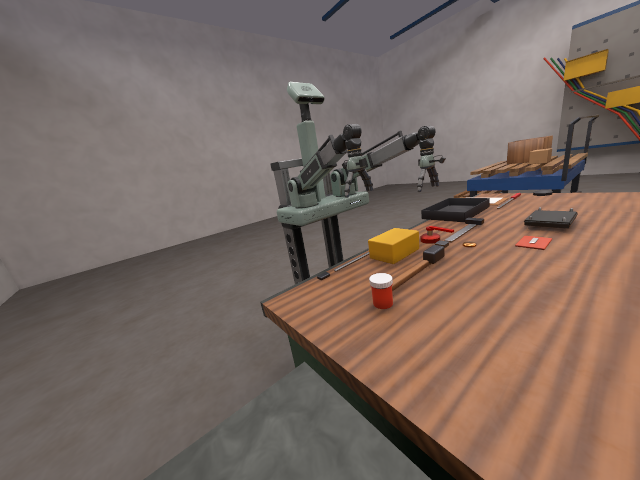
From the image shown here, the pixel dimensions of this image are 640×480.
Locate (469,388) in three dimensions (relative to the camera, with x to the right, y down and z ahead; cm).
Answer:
(27.7, 27.6, 44.6)

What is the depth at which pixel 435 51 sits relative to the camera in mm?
7649

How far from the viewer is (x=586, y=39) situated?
5093 mm

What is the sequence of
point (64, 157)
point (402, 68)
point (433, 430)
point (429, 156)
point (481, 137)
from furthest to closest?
point (402, 68) > point (481, 137) > point (64, 157) > point (429, 156) > point (433, 430)

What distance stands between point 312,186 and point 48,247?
6.002m

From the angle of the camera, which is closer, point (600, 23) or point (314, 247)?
point (314, 247)

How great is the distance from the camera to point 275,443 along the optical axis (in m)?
0.409

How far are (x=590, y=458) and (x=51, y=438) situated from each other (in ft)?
7.956

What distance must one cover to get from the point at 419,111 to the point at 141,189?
8.889 meters

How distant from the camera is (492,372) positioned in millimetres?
469

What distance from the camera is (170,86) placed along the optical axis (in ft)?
17.559

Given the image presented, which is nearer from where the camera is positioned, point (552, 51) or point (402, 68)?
point (552, 51)

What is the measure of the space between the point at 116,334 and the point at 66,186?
4043 mm

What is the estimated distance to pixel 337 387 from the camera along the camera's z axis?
2.318 feet

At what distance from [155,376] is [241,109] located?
6.448 meters

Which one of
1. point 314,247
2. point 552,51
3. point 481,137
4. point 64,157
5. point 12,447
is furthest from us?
point 481,137

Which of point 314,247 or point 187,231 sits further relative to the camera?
point 187,231

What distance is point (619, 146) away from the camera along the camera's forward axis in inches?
214.99

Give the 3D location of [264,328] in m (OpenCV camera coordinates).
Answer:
(-0.490, 0.782, 2.121)

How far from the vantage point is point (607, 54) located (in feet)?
15.914

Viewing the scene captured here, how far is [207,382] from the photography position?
64.82 inches

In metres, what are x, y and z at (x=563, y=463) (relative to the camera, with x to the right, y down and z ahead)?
(0.331, 0.304, 0.327)

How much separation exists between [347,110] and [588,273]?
361.61 inches
